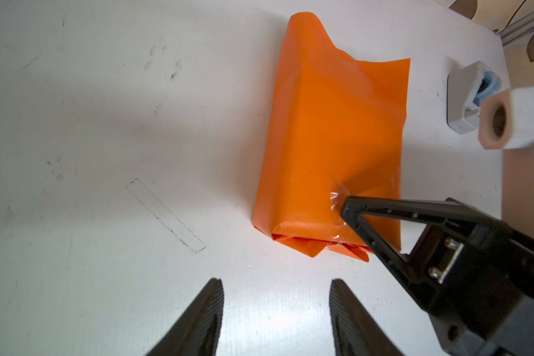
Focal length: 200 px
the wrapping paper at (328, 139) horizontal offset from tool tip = right by 5.1 cm
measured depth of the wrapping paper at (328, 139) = 19.8 cm
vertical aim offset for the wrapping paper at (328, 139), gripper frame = up by 3.0 cm
